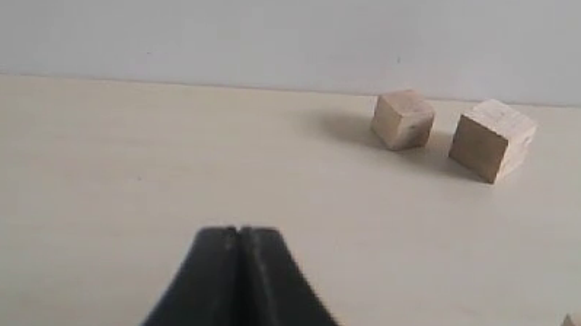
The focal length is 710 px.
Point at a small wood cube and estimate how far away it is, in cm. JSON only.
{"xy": [494, 136], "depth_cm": 63.1}
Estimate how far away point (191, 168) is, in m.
0.620
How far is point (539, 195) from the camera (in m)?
0.637
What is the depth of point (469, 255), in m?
0.564
